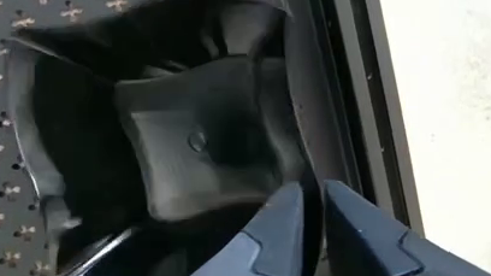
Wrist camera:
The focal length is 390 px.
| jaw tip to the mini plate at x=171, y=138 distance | 7 cm |
